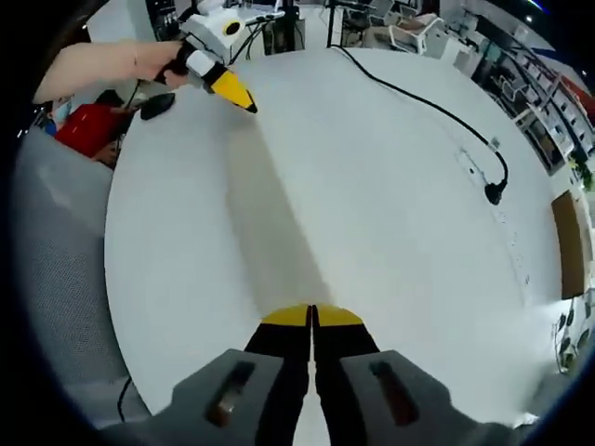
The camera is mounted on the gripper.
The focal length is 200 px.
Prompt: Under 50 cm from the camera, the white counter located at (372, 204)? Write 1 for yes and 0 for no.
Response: 1

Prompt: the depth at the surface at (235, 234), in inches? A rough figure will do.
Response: 7 in.

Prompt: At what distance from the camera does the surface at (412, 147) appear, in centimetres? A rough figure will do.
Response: 24 cm.

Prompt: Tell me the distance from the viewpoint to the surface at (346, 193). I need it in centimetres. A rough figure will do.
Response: 21 cm.

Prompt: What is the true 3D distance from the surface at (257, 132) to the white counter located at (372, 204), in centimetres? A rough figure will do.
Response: 18 cm.

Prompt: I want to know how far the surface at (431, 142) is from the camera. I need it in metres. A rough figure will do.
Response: 0.25 m.

